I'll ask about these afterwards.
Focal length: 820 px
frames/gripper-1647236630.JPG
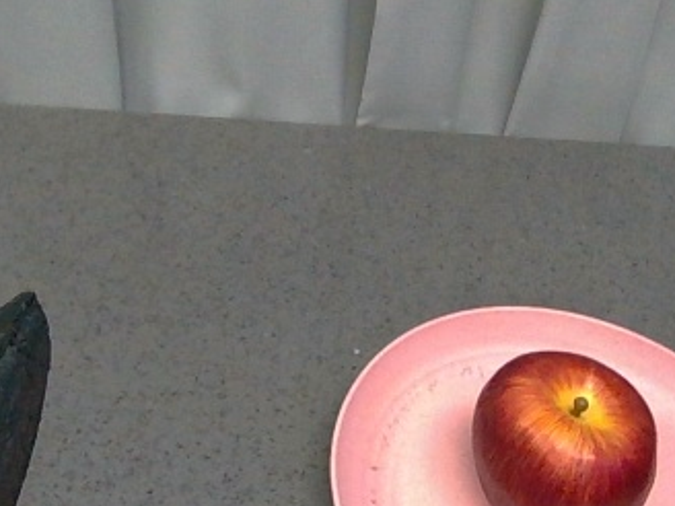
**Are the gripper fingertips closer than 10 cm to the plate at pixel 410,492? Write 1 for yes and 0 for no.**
0

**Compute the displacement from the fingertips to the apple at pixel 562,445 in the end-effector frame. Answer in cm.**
right: 9.7 cm, down: 20.2 cm, forward: 16.1 cm

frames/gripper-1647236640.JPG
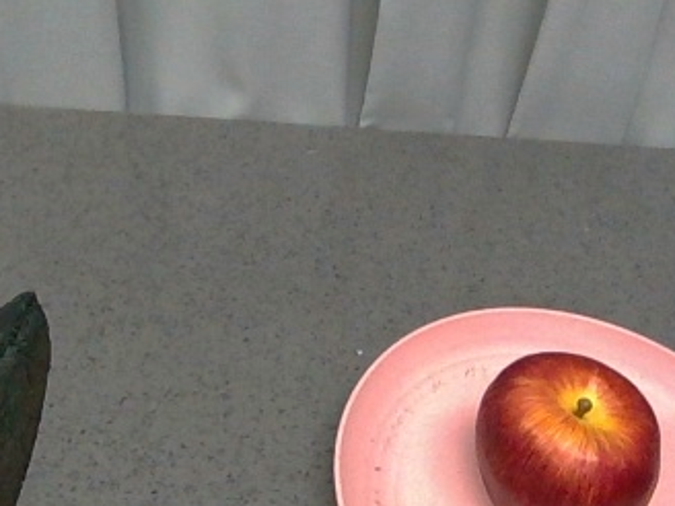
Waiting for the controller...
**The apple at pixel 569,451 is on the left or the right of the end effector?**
right

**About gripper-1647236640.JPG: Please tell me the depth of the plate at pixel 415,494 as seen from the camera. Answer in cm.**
39.4 cm

